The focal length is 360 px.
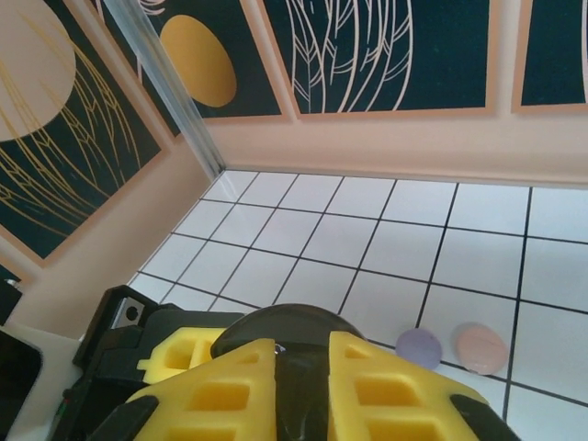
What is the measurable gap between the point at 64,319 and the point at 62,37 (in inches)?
18.83

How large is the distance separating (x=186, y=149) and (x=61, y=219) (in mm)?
309

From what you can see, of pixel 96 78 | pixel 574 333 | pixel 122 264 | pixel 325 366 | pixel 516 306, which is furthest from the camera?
pixel 122 264

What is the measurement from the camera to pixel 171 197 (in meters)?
0.804

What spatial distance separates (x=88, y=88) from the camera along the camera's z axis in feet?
2.078

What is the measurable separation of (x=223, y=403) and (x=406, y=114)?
577mm

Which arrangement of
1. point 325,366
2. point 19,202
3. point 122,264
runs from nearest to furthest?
point 325,366 < point 19,202 < point 122,264

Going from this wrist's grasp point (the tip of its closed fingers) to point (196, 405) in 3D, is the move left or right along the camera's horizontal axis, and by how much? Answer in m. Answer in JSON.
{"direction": "left", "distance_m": 0.021}

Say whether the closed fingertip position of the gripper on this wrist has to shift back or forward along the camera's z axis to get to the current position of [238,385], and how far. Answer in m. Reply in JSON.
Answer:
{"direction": "back", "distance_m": 0.024}

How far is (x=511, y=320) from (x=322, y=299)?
228mm

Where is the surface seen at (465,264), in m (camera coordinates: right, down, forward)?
(0.225, 0.052, 0.474)

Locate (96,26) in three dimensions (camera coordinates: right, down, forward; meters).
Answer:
(-0.346, -0.348, 0.631)

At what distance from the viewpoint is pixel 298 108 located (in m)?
0.667

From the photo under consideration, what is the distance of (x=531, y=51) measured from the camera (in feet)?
1.435

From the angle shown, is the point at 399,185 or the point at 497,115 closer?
the point at 497,115

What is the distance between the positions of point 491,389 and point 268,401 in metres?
0.389

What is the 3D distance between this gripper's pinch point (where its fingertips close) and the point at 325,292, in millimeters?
426

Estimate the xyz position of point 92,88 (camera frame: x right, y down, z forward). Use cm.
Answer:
(-35.8, -24.1, 63.9)

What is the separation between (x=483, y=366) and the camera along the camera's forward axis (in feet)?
1.210

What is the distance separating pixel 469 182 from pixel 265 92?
39.1cm

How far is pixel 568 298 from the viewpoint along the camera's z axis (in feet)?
1.319

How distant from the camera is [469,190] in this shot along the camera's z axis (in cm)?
55.9

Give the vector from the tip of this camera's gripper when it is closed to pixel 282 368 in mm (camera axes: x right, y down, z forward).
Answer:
(-5, 2, -1)

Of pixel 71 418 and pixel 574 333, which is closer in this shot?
pixel 71 418

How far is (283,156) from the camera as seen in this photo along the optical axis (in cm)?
77.6

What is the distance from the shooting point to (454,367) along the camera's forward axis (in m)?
0.389
